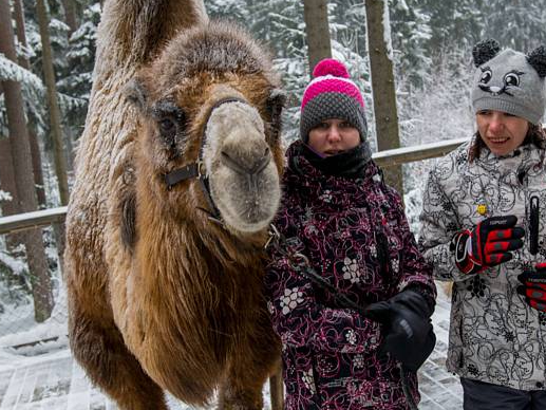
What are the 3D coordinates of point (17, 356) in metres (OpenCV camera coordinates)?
(-2.51, 1.49, 5.67)

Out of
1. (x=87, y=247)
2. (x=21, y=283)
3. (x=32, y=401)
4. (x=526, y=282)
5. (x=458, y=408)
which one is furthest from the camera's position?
(x=21, y=283)

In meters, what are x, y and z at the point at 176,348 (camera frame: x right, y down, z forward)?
(-0.39, 0.58, 2.33)

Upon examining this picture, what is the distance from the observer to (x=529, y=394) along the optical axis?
2064 mm

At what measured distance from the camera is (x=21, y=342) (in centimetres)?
581

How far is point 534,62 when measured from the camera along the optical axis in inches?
78.9

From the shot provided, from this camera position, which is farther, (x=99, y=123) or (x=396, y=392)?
(x=99, y=123)

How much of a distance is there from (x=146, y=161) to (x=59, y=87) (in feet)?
43.3

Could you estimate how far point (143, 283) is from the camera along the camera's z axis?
92.9 inches

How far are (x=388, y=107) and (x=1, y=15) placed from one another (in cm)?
819

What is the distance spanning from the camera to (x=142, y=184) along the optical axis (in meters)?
2.46

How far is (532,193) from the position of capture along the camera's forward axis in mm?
2001

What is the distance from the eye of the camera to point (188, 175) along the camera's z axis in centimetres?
204

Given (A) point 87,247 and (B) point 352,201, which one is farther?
(A) point 87,247

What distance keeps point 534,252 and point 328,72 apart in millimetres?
1013

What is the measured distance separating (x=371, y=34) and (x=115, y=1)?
14.3 ft

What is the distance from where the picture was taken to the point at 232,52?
2.21 m

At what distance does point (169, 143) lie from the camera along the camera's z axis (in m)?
2.11

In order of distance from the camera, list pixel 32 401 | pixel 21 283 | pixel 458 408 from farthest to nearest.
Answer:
1. pixel 21 283
2. pixel 32 401
3. pixel 458 408

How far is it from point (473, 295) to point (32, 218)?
4.28 meters

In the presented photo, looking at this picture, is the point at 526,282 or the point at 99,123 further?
the point at 99,123

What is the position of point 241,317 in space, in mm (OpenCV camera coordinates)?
(-130, 464, 2355)

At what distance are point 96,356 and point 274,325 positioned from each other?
4.00ft
